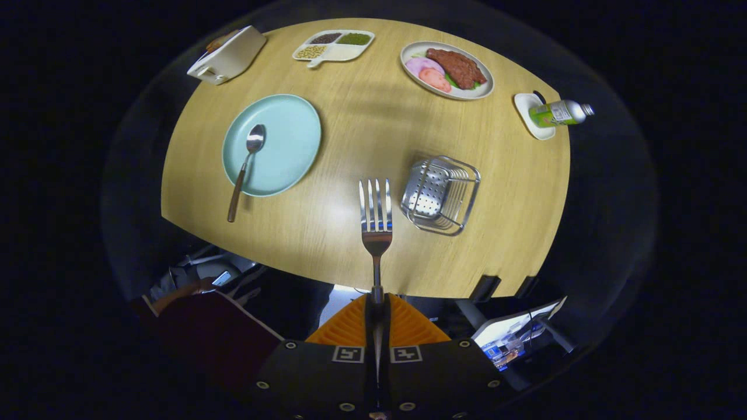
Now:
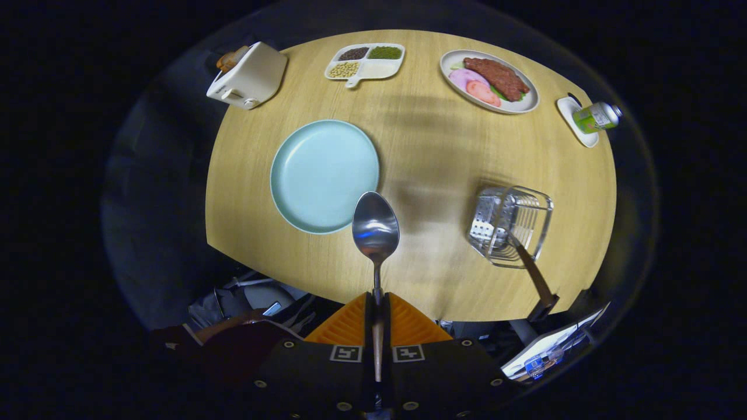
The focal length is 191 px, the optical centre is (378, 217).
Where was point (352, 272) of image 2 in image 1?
[290, 239]
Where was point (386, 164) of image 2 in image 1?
[328, 135]
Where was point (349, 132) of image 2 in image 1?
[300, 106]
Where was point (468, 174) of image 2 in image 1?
[406, 149]
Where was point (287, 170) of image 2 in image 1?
[239, 138]
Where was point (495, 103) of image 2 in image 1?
[445, 89]
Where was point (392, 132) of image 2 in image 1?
[339, 108]
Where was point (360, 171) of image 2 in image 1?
[304, 140]
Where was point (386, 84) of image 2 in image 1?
[345, 66]
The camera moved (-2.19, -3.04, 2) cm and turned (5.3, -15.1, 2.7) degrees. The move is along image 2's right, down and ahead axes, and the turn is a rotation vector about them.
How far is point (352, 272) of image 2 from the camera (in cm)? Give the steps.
In image 1: (290, 239)
Lens distortion: too large to triangulate
Depth ≈ 31.8 cm
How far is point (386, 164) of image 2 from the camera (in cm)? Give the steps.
In image 1: (328, 135)
Lens distortion: too large to triangulate
Depth ≈ 28.4 cm
